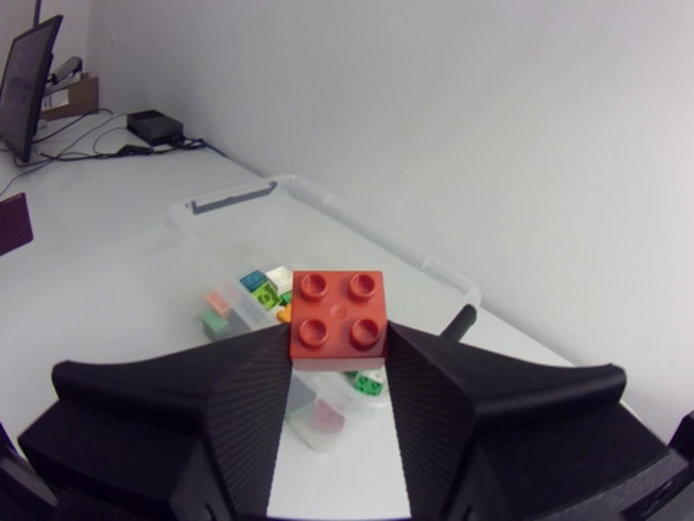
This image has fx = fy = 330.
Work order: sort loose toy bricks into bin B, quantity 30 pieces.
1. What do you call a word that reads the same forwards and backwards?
A palindrome
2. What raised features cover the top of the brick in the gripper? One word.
Studs
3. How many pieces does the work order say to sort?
The work order says to sort 30 pieces.
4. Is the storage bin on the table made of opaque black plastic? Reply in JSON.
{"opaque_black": false, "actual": "clear plastic"}
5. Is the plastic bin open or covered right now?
The bin is open, with no lid on top.
6. Give me the depth of pixel <204, 265>. [m] No need to be exact. Tell me briefly.
0.26 meters from the camera.
